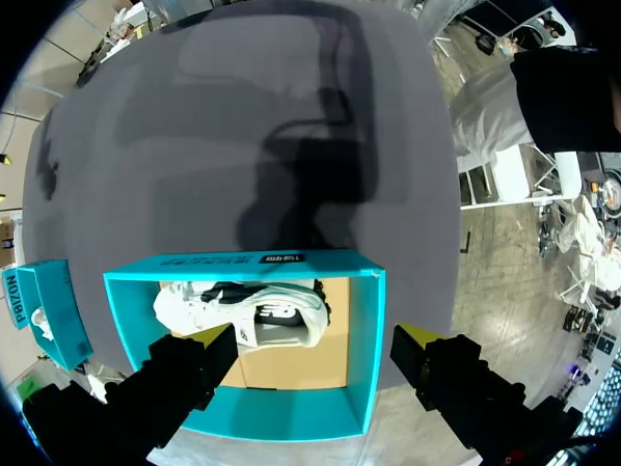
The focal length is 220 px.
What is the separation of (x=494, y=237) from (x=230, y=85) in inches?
70.02

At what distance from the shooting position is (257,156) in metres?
0.340

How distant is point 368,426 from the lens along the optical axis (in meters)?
0.241

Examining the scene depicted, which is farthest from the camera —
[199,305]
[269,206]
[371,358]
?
[269,206]

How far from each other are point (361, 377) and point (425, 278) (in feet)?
0.710

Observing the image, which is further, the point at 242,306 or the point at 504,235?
the point at 504,235

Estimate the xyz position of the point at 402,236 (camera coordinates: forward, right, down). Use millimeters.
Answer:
(362, 161, 4)

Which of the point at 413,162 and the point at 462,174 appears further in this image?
the point at 462,174

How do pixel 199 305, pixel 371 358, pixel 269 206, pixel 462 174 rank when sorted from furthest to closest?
pixel 462 174 → pixel 269 206 → pixel 199 305 → pixel 371 358

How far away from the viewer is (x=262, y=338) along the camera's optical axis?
0.271 meters

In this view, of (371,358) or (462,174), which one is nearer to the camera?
(371,358)

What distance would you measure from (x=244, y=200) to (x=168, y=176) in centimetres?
16.1

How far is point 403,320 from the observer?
0.375 m

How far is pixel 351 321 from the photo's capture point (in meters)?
0.360

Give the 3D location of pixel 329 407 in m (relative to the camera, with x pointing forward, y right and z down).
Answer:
(0.315, 0.034, 0.326)

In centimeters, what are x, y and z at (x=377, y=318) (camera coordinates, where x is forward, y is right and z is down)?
(22.5, 7.5, 9.5)

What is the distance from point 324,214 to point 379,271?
0.524 feet

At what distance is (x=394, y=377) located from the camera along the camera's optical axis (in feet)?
1.267

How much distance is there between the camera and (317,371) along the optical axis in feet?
1.204

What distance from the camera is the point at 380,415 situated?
1.306m

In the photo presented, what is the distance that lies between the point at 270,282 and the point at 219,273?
9.9 centimetres

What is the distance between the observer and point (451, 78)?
106.2 cm

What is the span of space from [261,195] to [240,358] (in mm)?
306
